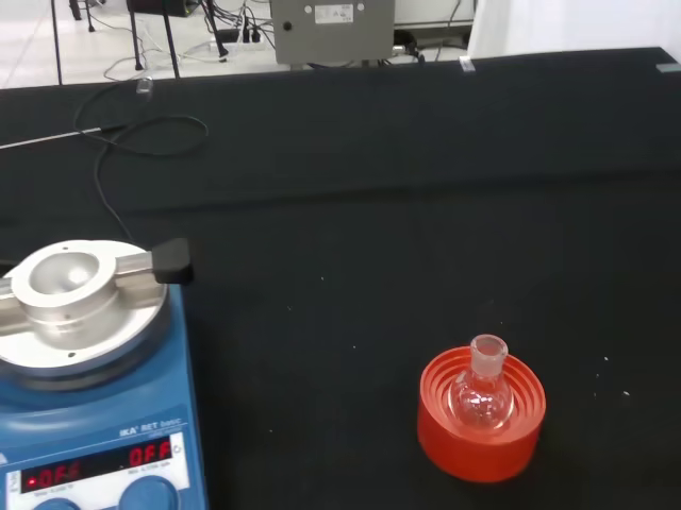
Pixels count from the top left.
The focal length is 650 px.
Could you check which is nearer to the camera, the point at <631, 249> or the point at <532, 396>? The point at <532, 396>
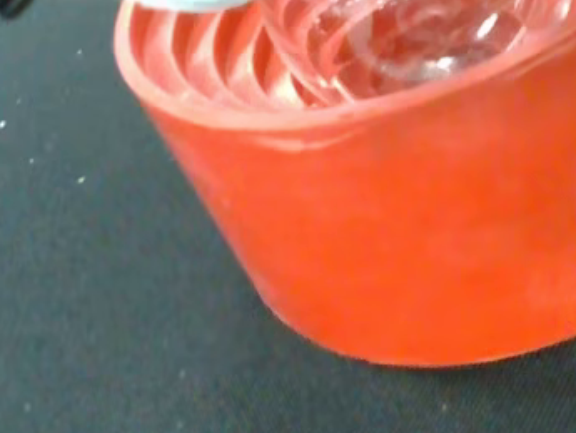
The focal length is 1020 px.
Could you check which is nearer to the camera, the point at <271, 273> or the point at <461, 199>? The point at <461, 199>
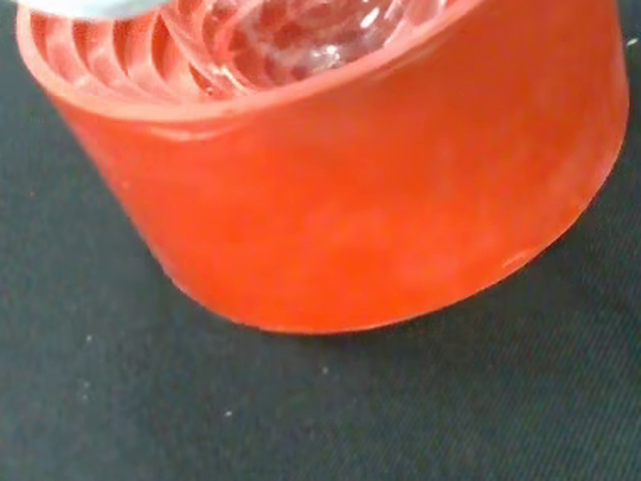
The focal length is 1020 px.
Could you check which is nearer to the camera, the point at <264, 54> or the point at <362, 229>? The point at <362, 229>
